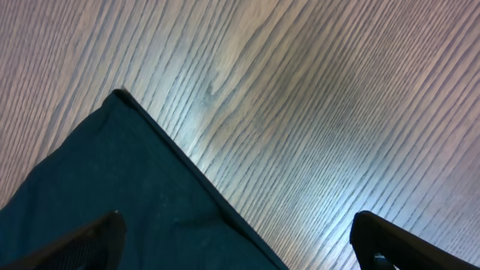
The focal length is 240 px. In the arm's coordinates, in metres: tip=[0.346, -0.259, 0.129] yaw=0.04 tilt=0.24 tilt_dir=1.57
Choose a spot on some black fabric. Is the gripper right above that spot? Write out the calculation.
Black fabric: pixel (118, 168)
Spot straight below the gripper: (237, 144)
Gap right in the image ≈ -0.112 m
Gap up in the image ≈ -0.025 m
Image right, in the arm's axes = (cos(yaw), sin(yaw)) = (cos(0.04), sin(0.04)) = (0.999, 0.040)
Image up, in the arm's axes = (-sin(yaw), cos(yaw)) = (-0.040, 0.999)
Move = gap right × image right + gap up × image up = -0.112 × (0.999, 0.040) + (-0.025) × (-0.040, 0.999) = (-0.111, -0.029) m
Goal = tip + move = (0.346, -0.259) + (-0.111, -0.029) = (0.235, -0.288) m
Length of the move = √((-0.111)² + (-0.029)²) = 0.115 m
Lined up (within 0.02 m)? 0.115 ≥ 0.02, so no
